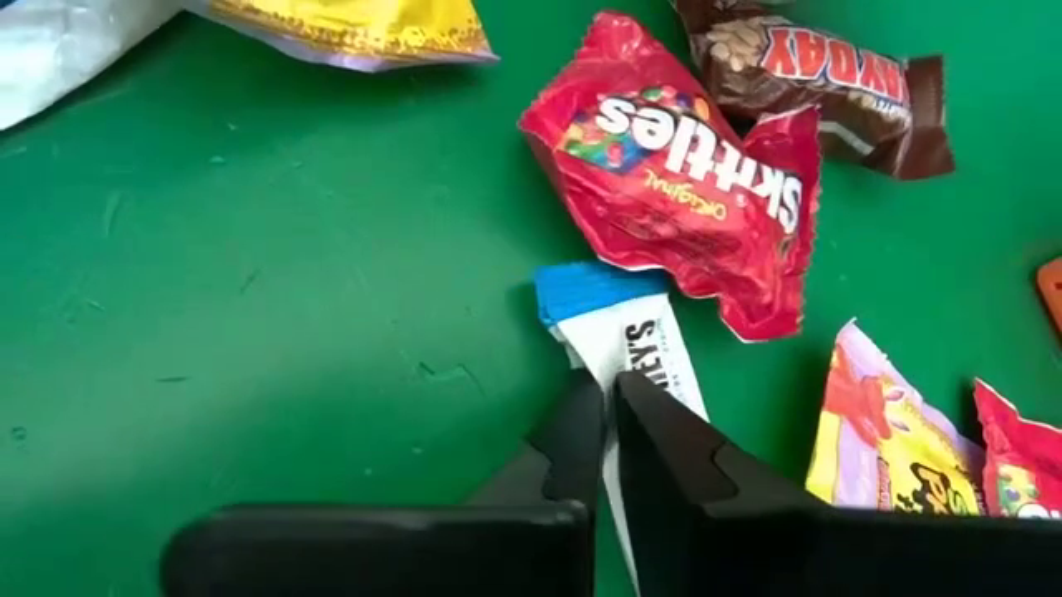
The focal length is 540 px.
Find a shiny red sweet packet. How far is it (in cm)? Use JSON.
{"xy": [691, 199], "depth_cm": 11.0}
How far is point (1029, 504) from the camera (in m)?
0.151
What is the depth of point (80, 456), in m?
0.080
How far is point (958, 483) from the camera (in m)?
0.143
